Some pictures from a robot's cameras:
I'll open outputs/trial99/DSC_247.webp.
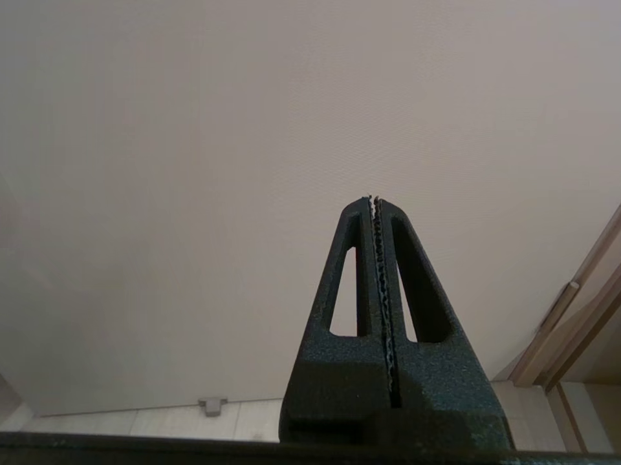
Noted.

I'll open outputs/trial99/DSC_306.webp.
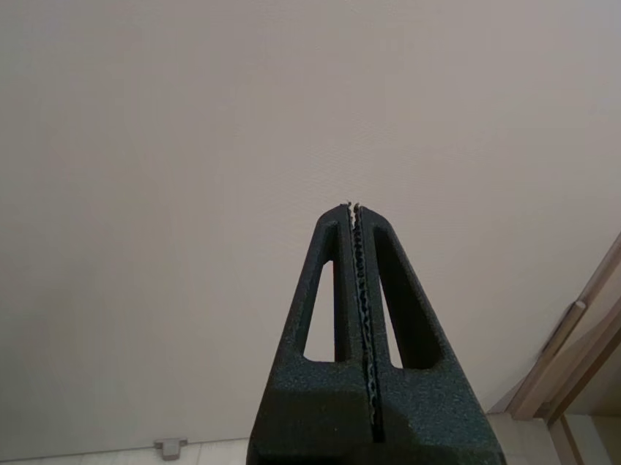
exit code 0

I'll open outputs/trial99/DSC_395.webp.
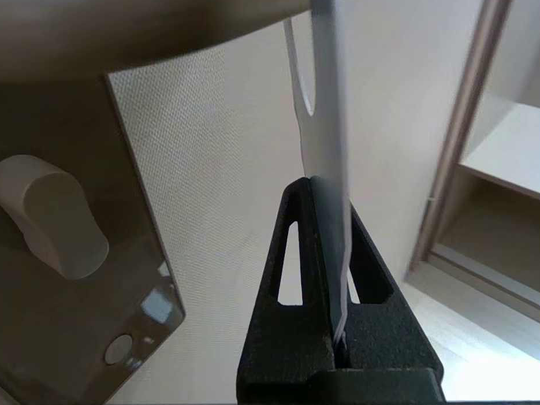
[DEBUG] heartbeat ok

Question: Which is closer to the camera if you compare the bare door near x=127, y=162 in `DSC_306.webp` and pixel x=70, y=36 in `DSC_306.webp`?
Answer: Pixel x=70, y=36 in `DSC_306.webp`.

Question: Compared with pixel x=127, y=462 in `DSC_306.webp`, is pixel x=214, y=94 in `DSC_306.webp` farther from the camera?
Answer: No.

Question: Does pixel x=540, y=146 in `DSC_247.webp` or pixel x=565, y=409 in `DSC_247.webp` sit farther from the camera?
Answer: Pixel x=565, y=409 in `DSC_247.webp`.

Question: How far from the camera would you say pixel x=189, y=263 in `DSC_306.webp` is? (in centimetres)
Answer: ~46.5 cm.

